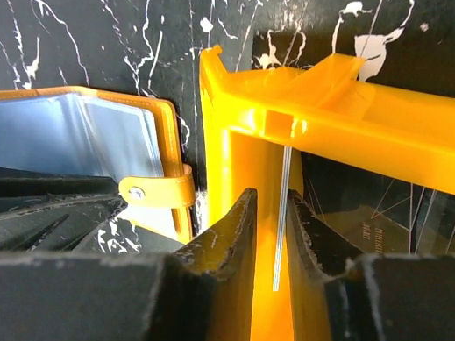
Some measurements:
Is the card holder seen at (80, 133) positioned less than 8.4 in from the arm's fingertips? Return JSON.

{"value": true}

